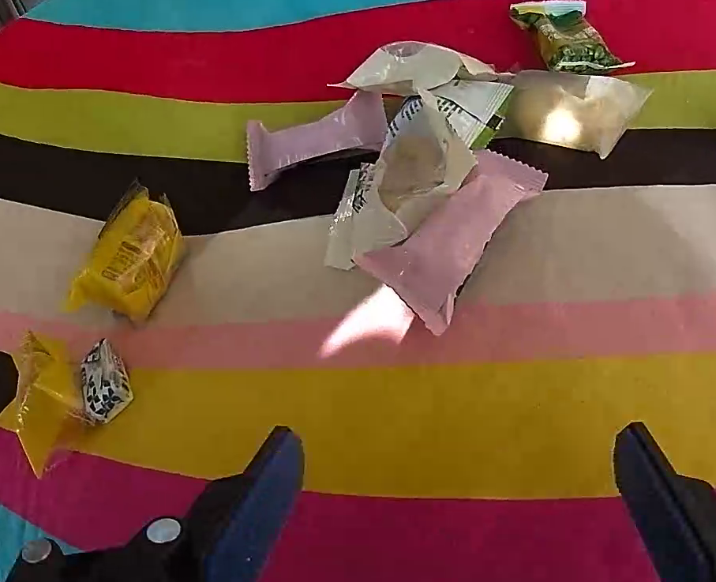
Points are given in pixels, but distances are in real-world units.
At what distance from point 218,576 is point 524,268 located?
0.145 metres

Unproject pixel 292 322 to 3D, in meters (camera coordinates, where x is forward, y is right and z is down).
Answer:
(0.195, -0.027, 0.012)

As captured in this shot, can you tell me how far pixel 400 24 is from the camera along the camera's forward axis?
0.268 m

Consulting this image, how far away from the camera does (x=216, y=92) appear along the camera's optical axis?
0.930ft

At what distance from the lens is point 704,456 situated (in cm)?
10.5

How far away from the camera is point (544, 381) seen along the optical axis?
14.1 cm

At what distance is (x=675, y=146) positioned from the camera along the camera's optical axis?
7.24 inches

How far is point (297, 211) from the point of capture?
24.3cm

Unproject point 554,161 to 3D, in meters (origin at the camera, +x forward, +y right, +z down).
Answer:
(0.203, 0.087, -0.060)

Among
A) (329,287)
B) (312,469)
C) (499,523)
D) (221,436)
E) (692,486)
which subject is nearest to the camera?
(692,486)

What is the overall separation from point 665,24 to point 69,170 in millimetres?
355

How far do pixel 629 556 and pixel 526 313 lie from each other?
88mm

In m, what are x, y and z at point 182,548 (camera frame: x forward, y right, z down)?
(0.071, -0.032, 0.042)

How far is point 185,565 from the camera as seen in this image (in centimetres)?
6.9

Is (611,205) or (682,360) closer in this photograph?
(682,360)

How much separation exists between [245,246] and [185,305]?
4.2 centimetres

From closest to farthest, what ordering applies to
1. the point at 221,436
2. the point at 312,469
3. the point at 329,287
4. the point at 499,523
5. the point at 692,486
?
the point at 692,486, the point at 499,523, the point at 312,469, the point at 221,436, the point at 329,287

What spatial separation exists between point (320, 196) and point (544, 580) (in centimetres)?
19.8

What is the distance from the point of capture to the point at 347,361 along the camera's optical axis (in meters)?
0.173

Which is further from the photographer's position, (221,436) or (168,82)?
(168,82)

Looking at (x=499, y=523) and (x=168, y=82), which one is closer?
(x=499, y=523)

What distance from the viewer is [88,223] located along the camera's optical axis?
247mm
